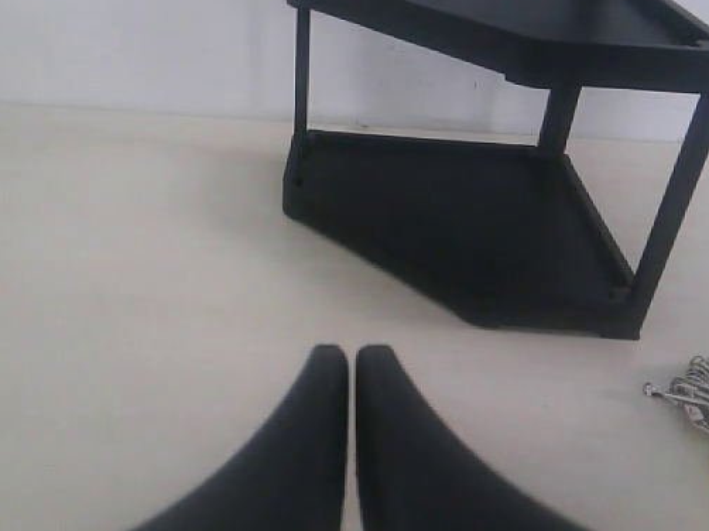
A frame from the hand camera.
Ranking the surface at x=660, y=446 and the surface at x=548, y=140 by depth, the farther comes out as the surface at x=548, y=140.
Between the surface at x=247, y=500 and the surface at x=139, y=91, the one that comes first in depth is the surface at x=247, y=500.
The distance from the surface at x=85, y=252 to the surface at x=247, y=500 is 0.440 meters.
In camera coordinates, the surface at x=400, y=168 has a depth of 0.580 meters.
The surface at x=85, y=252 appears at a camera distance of 0.474 meters.
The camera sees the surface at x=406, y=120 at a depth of 0.677 meters.
